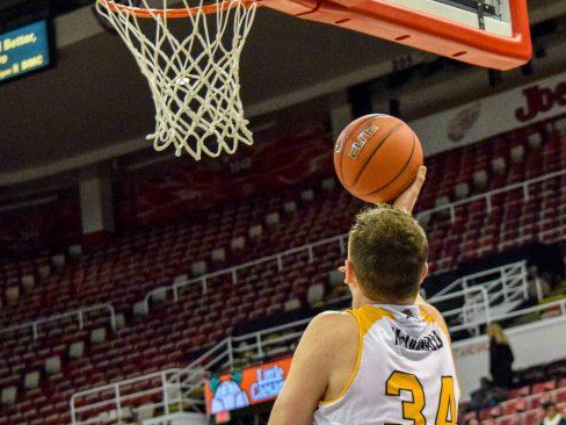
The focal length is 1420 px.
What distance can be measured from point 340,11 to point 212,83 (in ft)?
11.5

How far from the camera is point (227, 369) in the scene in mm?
20486

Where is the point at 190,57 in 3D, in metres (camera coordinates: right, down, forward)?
(-0.63, -1.06, 9.75)

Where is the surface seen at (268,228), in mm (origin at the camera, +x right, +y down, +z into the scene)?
(-267, 290, 26309)

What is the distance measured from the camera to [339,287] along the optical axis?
22.7m

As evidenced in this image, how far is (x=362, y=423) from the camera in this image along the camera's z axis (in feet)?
10.5

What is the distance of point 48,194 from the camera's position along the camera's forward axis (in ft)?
99.4

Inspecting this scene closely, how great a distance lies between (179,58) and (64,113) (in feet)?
51.1

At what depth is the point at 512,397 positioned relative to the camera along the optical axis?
16765mm

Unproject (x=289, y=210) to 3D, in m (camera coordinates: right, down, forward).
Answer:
(0.12, -0.03, 26.53)

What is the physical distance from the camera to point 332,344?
10.5ft

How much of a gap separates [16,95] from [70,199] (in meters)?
5.12

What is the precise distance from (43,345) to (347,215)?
5.89 m

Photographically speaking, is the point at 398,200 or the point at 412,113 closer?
the point at 398,200

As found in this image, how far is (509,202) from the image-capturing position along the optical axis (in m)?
22.4

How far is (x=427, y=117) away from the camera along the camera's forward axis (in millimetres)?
26212

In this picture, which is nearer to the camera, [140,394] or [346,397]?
[346,397]

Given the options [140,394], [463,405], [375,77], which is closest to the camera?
[463,405]

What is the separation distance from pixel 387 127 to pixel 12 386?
68.4 ft

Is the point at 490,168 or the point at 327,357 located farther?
the point at 490,168

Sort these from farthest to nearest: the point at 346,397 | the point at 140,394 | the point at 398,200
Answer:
1. the point at 140,394
2. the point at 398,200
3. the point at 346,397

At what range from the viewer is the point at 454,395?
11.1ft

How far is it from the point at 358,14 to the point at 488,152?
18.3 metres
